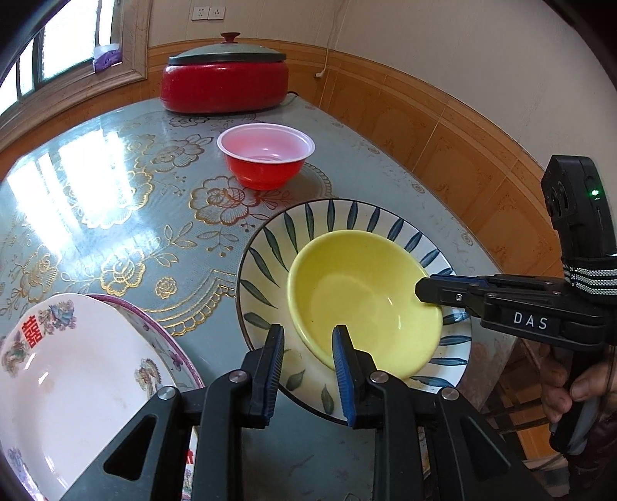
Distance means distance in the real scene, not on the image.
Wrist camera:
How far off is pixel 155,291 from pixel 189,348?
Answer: Somewhere around 0.062 m.
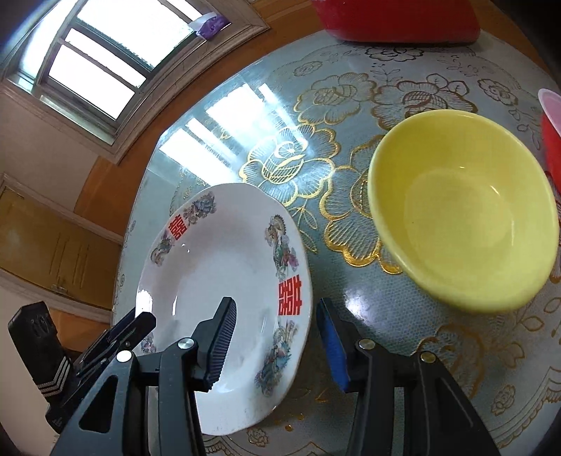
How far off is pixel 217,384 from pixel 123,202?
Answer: Somewhere around 2.079 m.
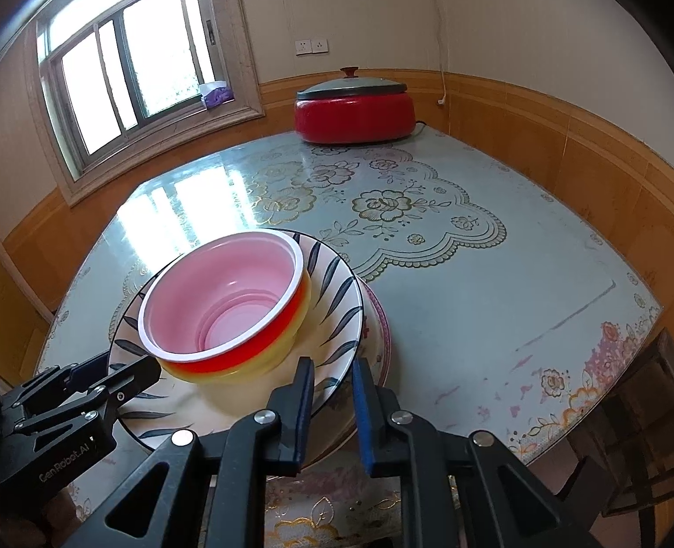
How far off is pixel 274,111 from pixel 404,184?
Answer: Somewhere around 1.164 m.
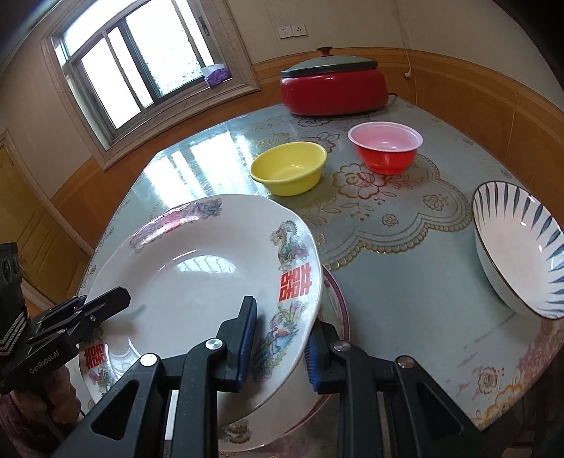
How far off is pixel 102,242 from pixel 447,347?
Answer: Somewhere around 0.695 m.
